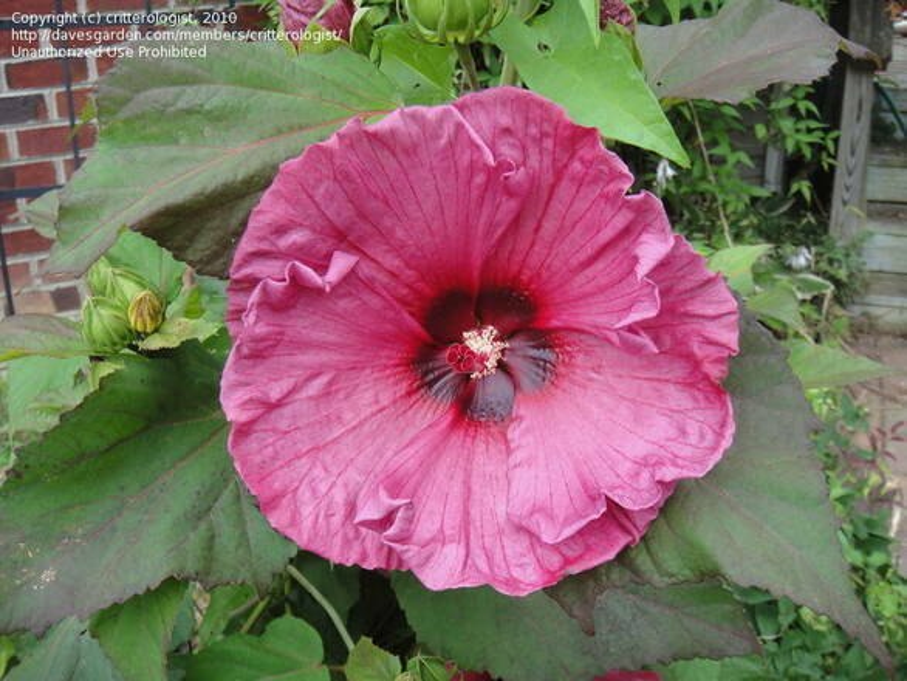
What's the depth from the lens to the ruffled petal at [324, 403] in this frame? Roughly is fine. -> 22 inches
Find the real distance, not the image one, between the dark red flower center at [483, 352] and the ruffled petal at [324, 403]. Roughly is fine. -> 4 inches
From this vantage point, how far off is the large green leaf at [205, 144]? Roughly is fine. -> 23 inches
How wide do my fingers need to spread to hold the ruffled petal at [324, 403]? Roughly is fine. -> 4 inches
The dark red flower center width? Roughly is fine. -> 2 inches
